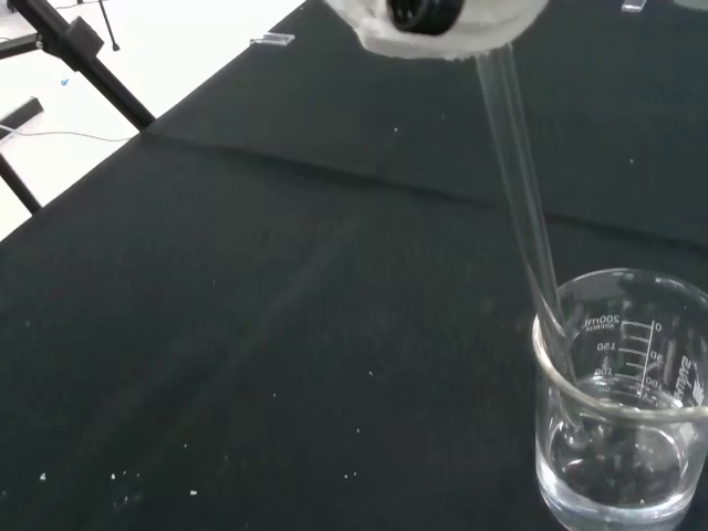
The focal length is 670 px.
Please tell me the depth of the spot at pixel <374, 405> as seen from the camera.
356mm
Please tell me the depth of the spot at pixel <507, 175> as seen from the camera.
470mm
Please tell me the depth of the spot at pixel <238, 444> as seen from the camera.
352mm
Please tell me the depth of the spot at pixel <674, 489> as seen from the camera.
261mm
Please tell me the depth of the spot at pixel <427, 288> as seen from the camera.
411mm
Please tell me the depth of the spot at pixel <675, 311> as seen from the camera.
262mm
